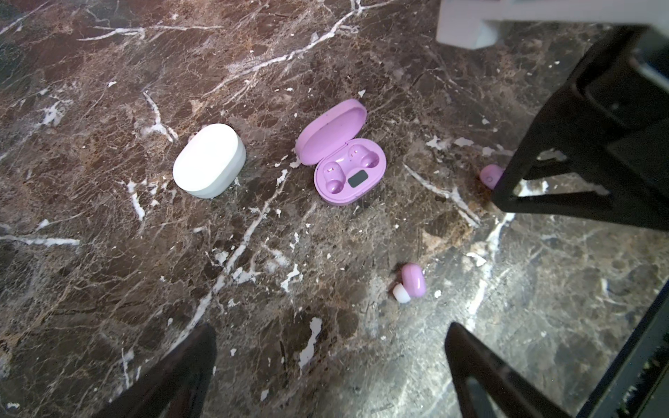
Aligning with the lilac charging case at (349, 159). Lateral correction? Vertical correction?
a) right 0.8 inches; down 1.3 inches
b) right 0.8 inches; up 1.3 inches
b
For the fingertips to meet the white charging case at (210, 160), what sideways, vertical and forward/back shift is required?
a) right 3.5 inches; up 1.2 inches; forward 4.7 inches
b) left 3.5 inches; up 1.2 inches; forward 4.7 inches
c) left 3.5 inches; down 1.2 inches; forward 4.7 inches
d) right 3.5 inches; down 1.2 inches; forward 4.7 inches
b
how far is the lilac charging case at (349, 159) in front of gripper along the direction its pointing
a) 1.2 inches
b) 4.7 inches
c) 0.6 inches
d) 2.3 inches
b
